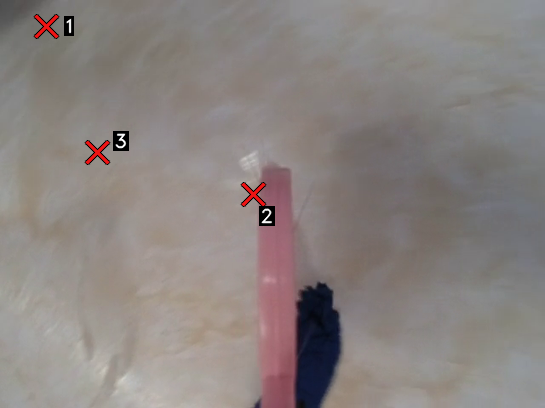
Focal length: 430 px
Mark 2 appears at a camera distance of 29.5 cm.
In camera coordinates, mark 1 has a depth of 32.2 cm.
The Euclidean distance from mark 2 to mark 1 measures 22.5 cm.
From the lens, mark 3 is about 30.5 cm away.
